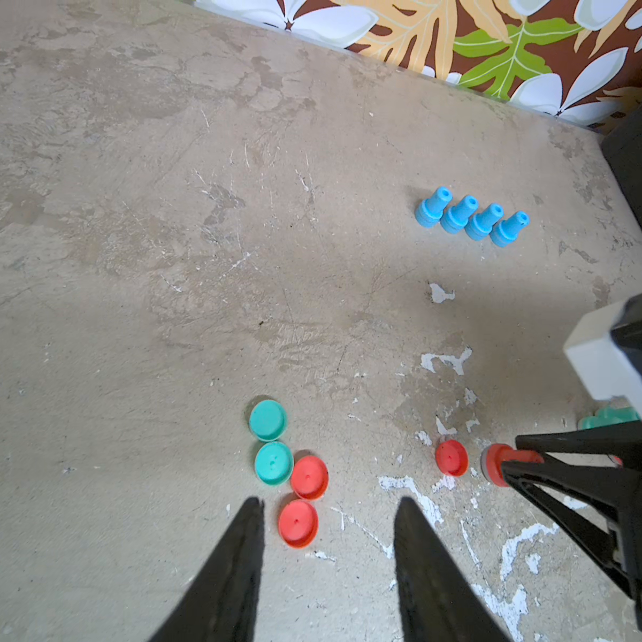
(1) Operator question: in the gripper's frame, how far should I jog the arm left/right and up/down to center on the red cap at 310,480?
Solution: left 1.5 centimetres, down 12.1 centimetres
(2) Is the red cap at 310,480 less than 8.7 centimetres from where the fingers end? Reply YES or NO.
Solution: NO
